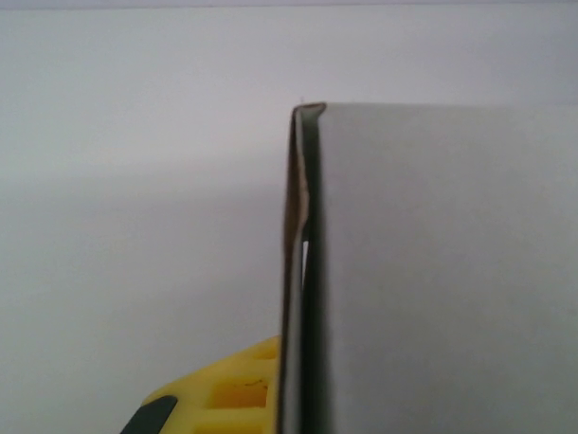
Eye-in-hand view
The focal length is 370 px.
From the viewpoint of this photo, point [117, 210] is 22.8 cm away.
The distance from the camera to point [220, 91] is 31.6 cm.
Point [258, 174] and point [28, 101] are 18.2 cm apart.
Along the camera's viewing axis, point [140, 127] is 27.5 cm out.
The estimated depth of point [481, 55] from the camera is 42.6 cm.
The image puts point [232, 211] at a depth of 24.0 cm.
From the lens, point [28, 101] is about 27.5 cm away.
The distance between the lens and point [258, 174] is 26.3 cm.
